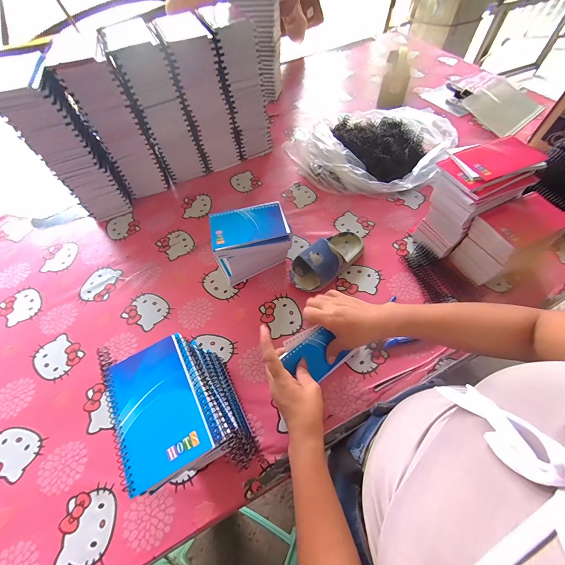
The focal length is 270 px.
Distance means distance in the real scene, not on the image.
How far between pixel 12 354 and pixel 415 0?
2.98 meters

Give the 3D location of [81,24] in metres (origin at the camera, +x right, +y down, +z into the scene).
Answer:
(-0.874, -1.122, 1.166)

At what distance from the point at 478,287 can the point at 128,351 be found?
0.66m

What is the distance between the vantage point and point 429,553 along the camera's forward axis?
170mm

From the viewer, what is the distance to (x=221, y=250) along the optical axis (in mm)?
456

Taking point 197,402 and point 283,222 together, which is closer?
point 197,402

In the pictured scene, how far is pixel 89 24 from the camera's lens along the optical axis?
114.9cm

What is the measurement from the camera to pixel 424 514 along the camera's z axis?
0.628 feet

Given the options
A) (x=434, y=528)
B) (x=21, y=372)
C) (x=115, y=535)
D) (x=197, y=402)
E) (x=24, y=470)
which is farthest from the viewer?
(x=21, y=372)

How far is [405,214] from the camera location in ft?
2.08

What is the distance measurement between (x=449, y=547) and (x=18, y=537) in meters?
0.52

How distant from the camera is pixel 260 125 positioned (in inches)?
28.01

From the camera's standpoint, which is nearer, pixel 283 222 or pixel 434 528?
pixel 434 528

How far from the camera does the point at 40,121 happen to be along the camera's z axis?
472 mm

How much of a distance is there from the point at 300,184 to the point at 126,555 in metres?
0.74

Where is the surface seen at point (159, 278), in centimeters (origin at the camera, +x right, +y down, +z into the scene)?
(-25.8, -0.7, 56.4)

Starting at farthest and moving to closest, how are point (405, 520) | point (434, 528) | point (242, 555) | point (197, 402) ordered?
point (242, 555)
point (197, 402)
point (405, 520)
point (434, 528)

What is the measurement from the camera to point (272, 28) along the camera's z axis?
31.60 inches

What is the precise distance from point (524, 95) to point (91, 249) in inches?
52.96

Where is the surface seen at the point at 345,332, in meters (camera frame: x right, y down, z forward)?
(0.090, 0.072, 0.385)

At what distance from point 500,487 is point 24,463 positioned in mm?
588

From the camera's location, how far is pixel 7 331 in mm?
514

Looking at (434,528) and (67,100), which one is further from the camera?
(67,100)
